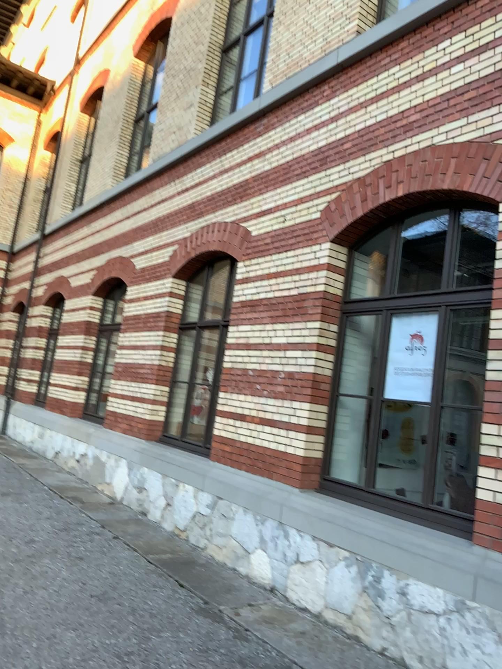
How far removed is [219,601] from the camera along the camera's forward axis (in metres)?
4.32

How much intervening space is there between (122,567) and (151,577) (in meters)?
0.32

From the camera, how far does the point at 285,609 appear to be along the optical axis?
4289mm

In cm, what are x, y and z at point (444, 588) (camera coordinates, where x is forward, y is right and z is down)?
(356, 125, 167)

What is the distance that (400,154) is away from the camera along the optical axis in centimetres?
473

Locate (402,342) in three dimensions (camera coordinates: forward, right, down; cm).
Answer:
(473, 130, 13)

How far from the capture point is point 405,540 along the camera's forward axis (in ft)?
12.7

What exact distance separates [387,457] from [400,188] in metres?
2.28

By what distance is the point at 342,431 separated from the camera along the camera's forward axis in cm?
496

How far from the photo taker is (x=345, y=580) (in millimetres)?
4176

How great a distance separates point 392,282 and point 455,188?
1003mm

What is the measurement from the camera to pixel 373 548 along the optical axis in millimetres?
4047

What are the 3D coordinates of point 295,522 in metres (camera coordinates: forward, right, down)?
(4.75, 0.39, 1.67)

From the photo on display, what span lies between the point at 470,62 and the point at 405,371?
2472mm

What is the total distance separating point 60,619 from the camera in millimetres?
3695

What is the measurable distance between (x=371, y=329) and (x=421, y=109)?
189cm

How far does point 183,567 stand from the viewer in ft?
16.4
